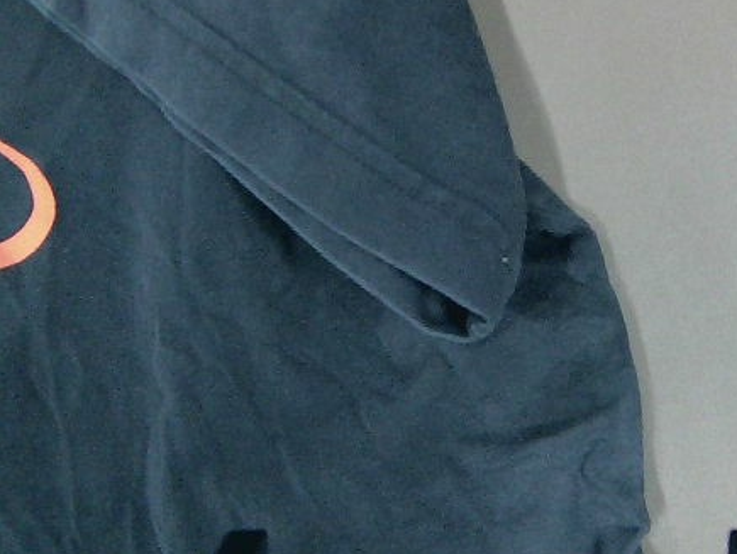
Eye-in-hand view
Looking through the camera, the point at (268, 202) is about 0.214 m away.
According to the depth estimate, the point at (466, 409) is 0.223 m from the camera.
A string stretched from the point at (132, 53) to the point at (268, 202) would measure 0.066 m.
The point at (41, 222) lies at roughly 0.251 m from the camera.
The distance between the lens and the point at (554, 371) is 0.216 m.
